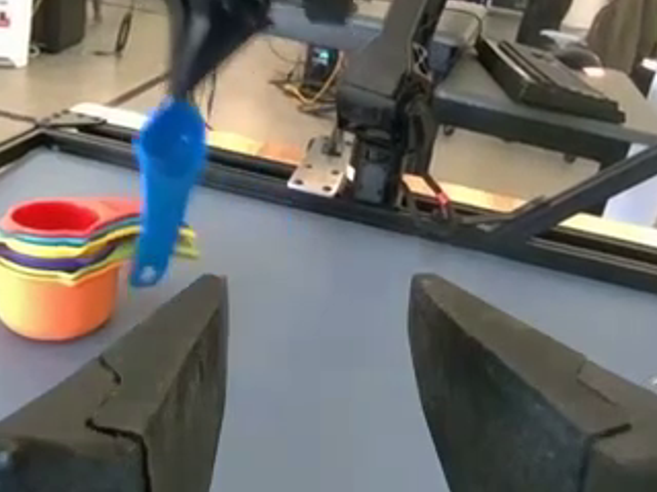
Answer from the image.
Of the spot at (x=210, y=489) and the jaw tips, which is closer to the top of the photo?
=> the jaw tips
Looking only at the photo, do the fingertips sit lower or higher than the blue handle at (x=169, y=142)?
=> lower
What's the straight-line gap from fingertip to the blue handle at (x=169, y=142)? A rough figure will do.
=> 33 cm
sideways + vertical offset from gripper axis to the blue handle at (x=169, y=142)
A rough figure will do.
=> 7 cm left, 6 cm down
